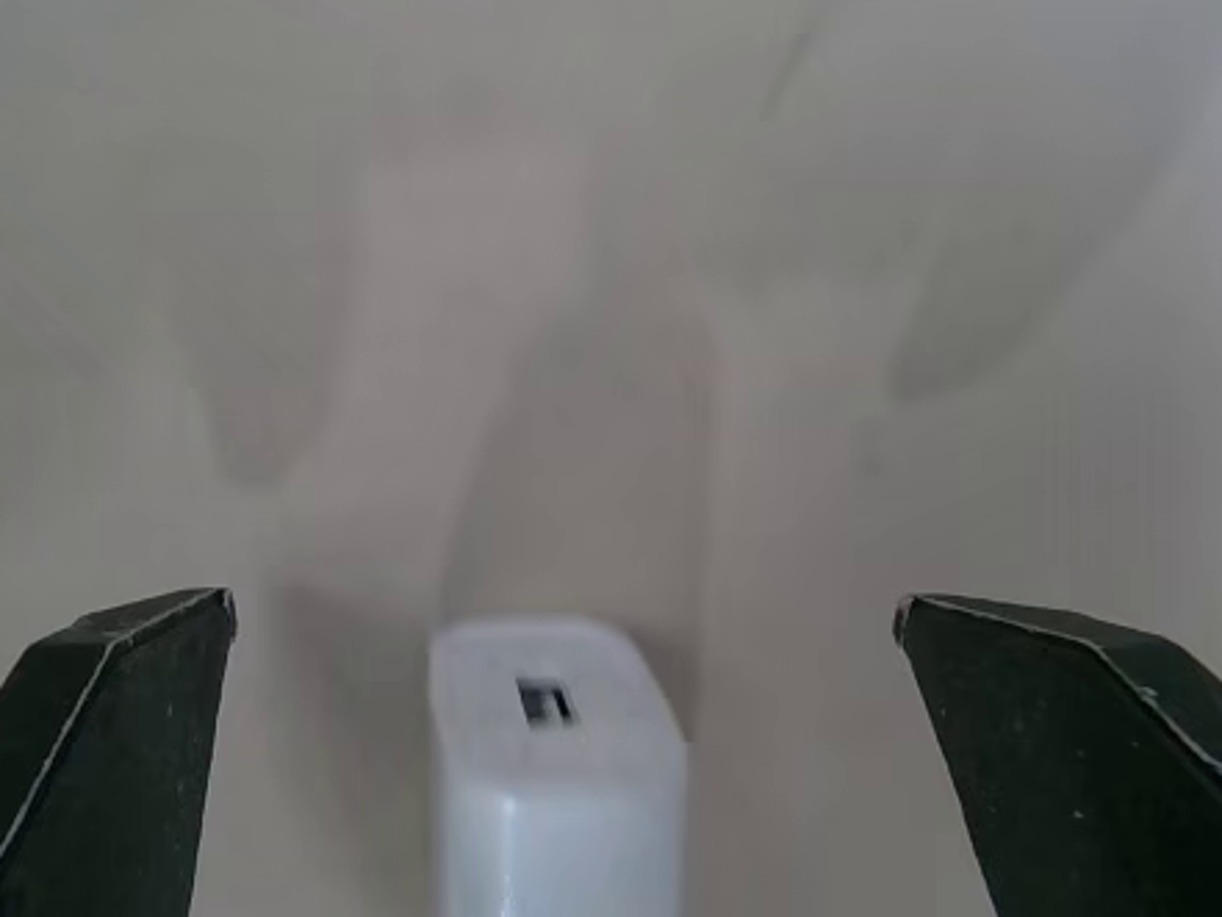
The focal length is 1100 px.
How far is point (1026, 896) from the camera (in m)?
0.08
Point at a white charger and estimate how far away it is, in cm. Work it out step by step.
Location: (558, 771)
Edge pixels: (440, 887), (680, 879)
Span in pixels = √((680 - 440)² + (887 - 879)²) = 240 px
Actual span ≈ 2.3 cm
Depth = focal length · actual span / span in pixels = 1100 · 2.3 / 240 = 10.5 cm
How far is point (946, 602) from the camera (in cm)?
9.8
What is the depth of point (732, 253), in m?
0.11
